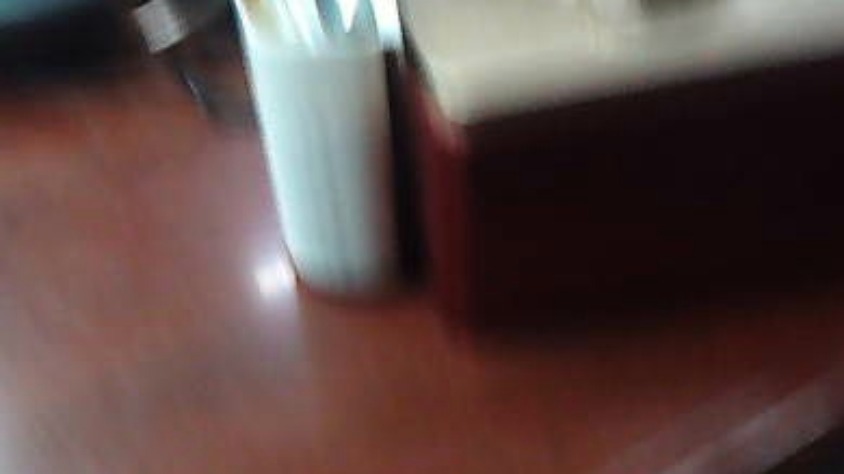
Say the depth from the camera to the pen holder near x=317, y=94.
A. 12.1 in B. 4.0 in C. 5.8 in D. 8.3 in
A
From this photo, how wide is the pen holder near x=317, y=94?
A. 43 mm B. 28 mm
A
